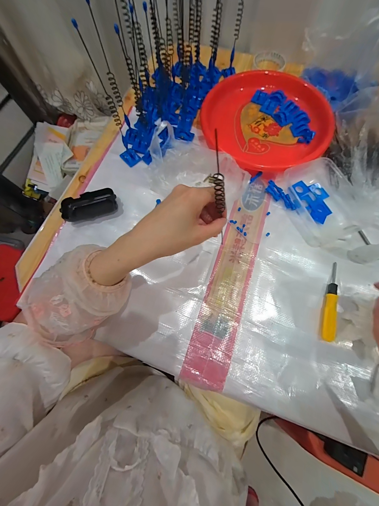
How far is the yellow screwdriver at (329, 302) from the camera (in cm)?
34.4
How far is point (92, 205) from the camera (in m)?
0.40
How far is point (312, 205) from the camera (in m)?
0.41
